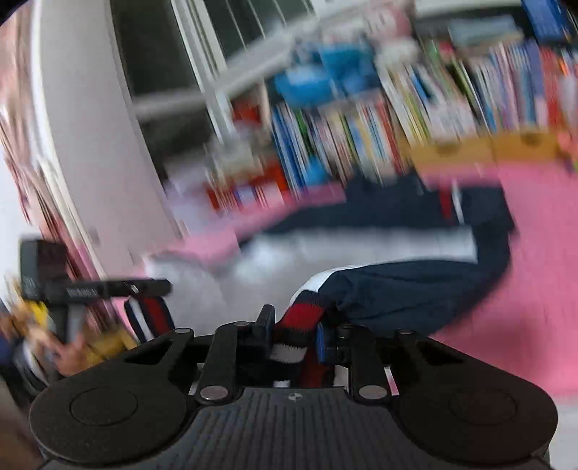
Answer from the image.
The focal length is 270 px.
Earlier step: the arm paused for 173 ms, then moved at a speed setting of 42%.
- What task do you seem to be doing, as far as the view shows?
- Unclear, possibly handling a dark-and-white item
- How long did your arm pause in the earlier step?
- 173 ms
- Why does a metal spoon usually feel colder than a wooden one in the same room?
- Metal conducts heat away from the skin faster than wood does.
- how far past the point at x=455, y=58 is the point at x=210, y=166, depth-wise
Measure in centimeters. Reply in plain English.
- The extra depth of the point at x=210, y=166 over the point at x=455, y=58 is 48.7 centimetres.
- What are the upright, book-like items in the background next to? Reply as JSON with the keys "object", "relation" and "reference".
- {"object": "upright book-like items", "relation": "next to", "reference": "one another in a row"}
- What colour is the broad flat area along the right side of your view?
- It is pink.
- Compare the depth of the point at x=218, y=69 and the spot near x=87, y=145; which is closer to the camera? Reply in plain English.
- Checking the point at x=218, y=69 against the spot near x=87, y=145, the one with less depth is the spot near x=87, y=145.
